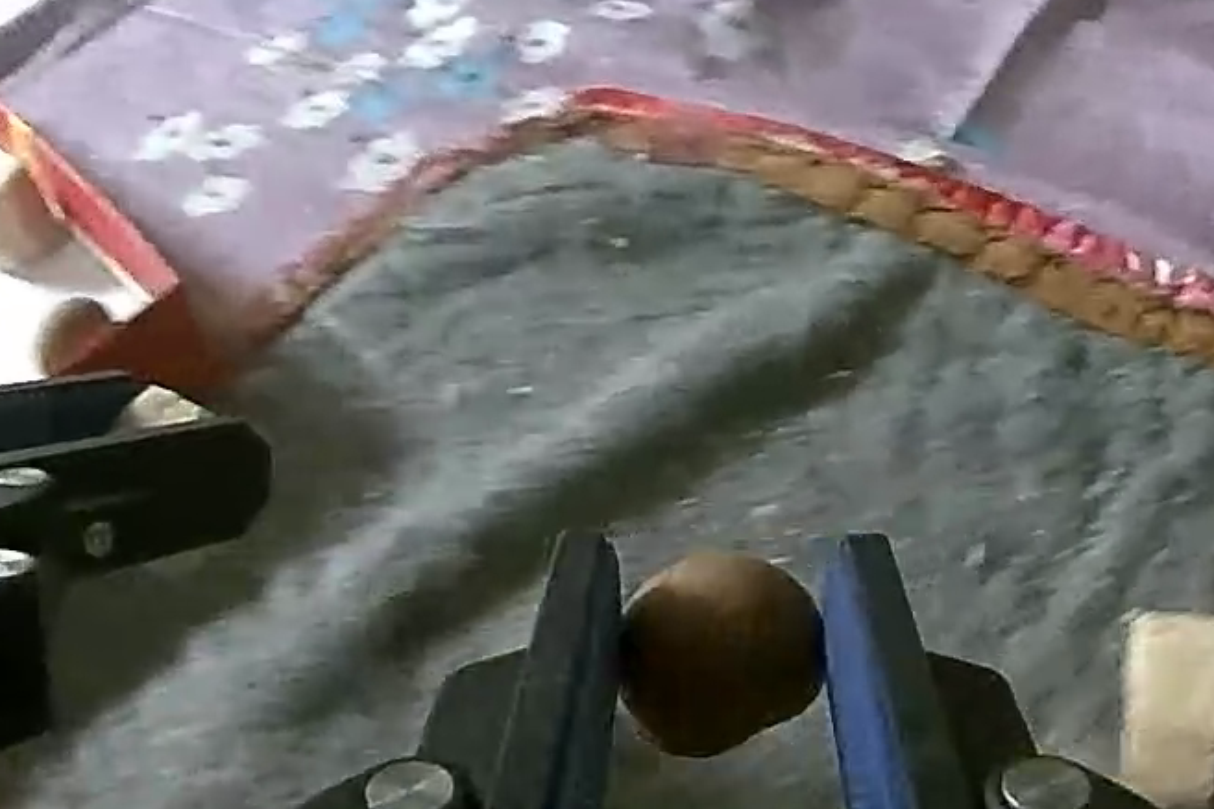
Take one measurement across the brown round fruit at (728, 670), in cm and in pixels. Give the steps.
Real span: about 2.1 cm
Edge pixels: (673, 564), (759, 730)
Span in the image = sqrt((759 - 673)^2 + (730 - 564)^2) = 187 px
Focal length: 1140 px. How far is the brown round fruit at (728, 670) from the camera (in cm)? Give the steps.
Distance = focal length * real span / span in the image = 1140 * 2.1 / 187 = 12.8 cm
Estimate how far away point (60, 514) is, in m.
0.124
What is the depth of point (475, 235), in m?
0.272
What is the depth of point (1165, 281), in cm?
23.0
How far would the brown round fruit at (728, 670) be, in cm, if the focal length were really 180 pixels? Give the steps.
Distance = focal length * real span / span in the image = 180 * 2.1 / 187 = 2.0 cm
